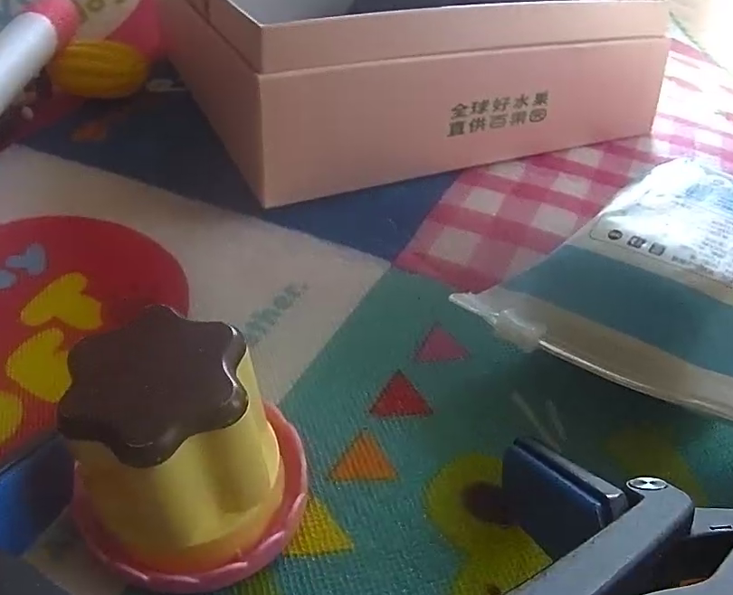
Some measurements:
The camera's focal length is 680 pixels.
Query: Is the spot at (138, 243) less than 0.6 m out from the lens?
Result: Yes
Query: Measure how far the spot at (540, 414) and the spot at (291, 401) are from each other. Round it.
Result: Approximately 0.07 m
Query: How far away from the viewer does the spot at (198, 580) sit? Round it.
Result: Approximately 0.13 m
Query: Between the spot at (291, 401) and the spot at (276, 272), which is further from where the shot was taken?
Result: The spot at (276, 272)
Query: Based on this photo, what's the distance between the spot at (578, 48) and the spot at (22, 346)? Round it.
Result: Approximately 0.23 m
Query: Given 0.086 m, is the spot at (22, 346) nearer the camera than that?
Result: No
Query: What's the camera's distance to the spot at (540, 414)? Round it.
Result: Approximately 0.18 m
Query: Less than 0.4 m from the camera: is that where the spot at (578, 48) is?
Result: Yes
